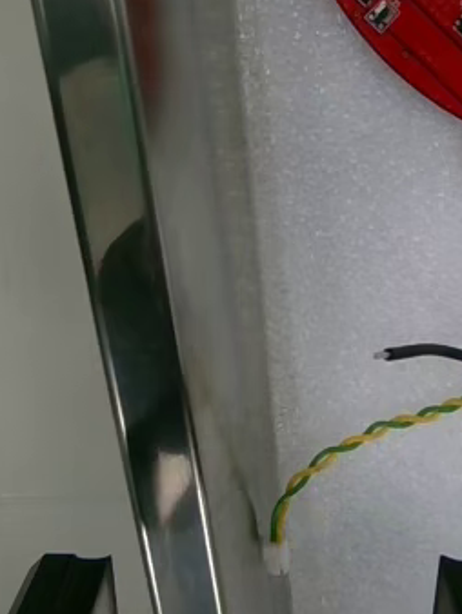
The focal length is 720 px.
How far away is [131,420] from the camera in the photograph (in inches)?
4.20

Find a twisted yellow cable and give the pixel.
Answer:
[424,416]

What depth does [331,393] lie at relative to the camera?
132mm

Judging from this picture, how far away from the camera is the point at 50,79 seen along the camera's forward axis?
88 mm

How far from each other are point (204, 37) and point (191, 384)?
0.052m

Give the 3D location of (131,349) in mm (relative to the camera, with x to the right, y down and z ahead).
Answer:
(-14, 6, 102)

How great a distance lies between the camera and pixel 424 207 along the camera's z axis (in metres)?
0.116

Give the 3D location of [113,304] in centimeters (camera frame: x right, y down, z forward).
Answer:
(-1.6, -0.1, 10.0)

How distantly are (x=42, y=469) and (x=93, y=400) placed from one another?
0.068 feet

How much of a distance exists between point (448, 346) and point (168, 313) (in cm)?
5.4

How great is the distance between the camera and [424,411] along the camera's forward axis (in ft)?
0.430

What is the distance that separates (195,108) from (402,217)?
39 millimetres

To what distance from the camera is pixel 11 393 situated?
147 millimetres

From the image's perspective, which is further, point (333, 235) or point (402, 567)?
point (402, 567)

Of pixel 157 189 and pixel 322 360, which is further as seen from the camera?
pixel 322 360

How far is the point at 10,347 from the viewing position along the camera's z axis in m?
0.143

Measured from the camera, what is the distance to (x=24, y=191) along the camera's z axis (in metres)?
0.129

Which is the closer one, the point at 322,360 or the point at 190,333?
the point at 190,333
